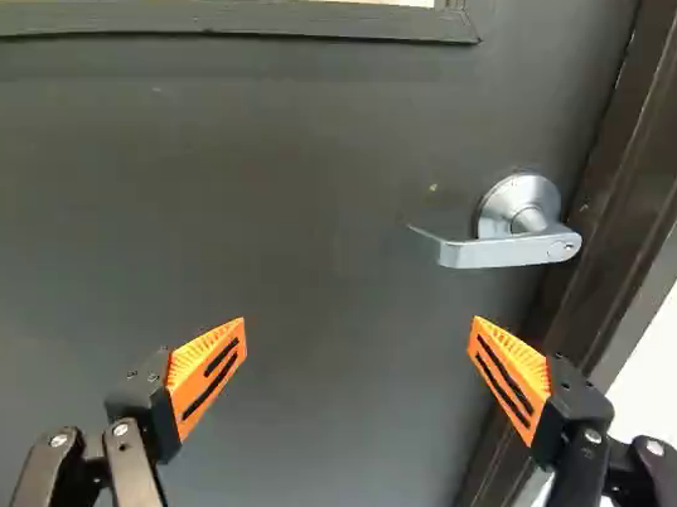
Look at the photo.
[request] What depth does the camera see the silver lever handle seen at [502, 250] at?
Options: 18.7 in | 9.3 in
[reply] 9.3 in
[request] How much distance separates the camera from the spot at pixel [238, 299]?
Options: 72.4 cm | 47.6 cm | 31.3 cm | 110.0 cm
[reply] 31.3 cm
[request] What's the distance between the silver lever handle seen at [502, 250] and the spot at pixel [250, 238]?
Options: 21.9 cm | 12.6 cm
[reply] 21.9 cm
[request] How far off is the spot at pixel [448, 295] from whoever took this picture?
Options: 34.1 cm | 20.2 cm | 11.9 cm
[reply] 34.1 cm
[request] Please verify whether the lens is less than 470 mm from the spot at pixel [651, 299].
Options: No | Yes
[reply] Yes
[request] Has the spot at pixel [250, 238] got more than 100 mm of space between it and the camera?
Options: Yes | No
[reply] Yes
